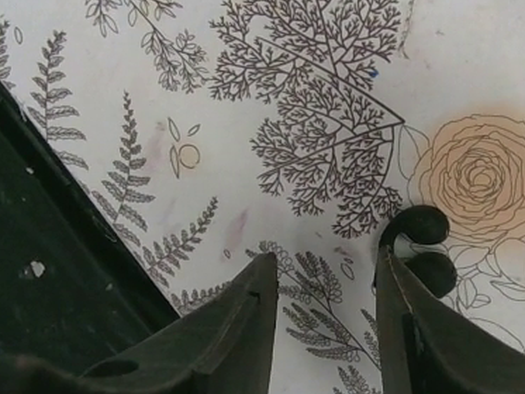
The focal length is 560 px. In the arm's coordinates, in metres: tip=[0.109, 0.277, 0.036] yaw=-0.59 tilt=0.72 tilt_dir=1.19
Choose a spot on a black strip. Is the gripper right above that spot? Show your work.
Black strip: pixel (425, 225)
Spot straight below the gripper: (340, 243)
Error right in the image ~ 0.026 m
Error up in the image ~ 0.008 m
Image right, in the arm's axes = (cos(yaw), sin(yaw)) = (cos(-0.59), sin(-0.59)) = (0.831, -0.556)
Image up, in the arm's axes = (-sin(yaw), cos(yaw)) = (0.556, 0.831)
Move = error right * image right + error up * image up = 0.026 * (0.831, -0.556) + 0.008 * (0.556, 0.831) = (0.026, -0.008) m
Goal = tip + move = (0.109, 0.277) + (0.026, -0.008) = (0.135, 0.269) m
Distance to move = sqrt(0.026**2 + (-0.008)**2) = 0.027 m
Lined up (within 0.02 m)? 0.027 >= 0.02, so no
